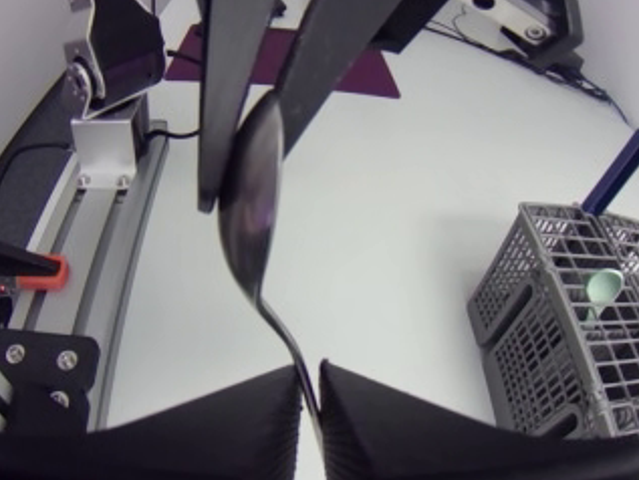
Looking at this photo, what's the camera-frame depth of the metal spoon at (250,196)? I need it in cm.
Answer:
7.7cm
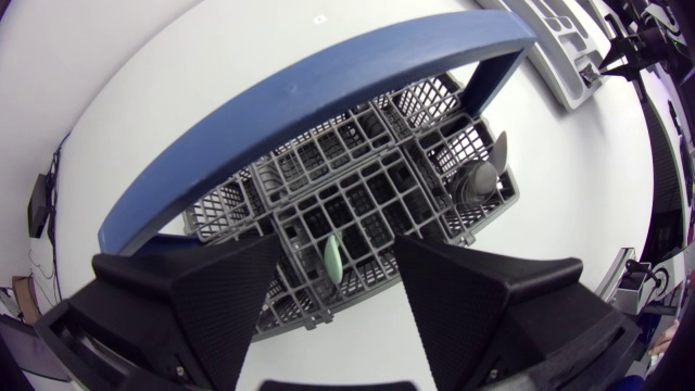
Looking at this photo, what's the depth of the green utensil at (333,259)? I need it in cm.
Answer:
12.0cm
